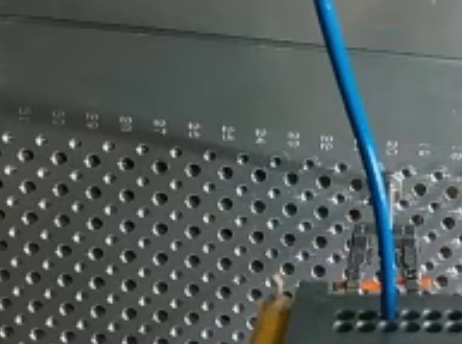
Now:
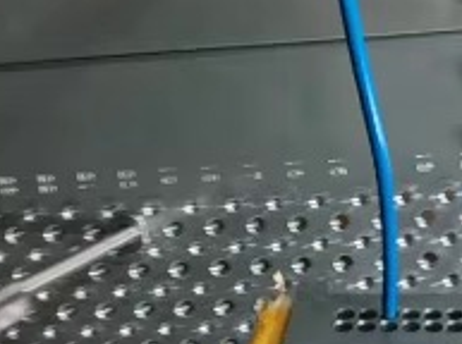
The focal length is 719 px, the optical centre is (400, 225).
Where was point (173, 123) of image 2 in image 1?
[442, 110]
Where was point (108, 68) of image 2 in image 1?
[403, 61]
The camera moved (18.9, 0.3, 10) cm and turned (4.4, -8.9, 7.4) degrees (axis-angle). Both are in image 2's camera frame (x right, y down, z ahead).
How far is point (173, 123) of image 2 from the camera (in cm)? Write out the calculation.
Match in image 1: (442, 110)
Lens distortion: small
Corrected for the turn = (442, 110) rotated by (-4.4, 8.9, -7.4) degrees = (543, 153)
Disparity in x = 543 - 173 = 370 px
Pixels from centre = 543 - 400 = 143 px
Depth = (focal length * move right - pixels from centre * move ahead) / disparity = (719 * 18.9 - 143 * 10) / 370 = (13589.1 - 1430) / 370 = 12159.1 / 370 = 32.9 cm
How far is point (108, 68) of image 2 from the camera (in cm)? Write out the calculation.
Match in image 1: (403, 61)
Lens distortion: small
Corrected for the turn = (403, 61) rotated by (-4.4, 8.9, -7.4) degrees = (497, 111)
Disparity in x = 497 - 108 = 389 px
Pixels from centre = 497 - 400 = 97 px
Depth = (focal length * move right - pixels from centre * move ahead) / disparity = (719 * 18.9 - 97 * 10) / 389 = (13589.1 - 970) / 389 = 12619.1 / 389 = 32.4 cm
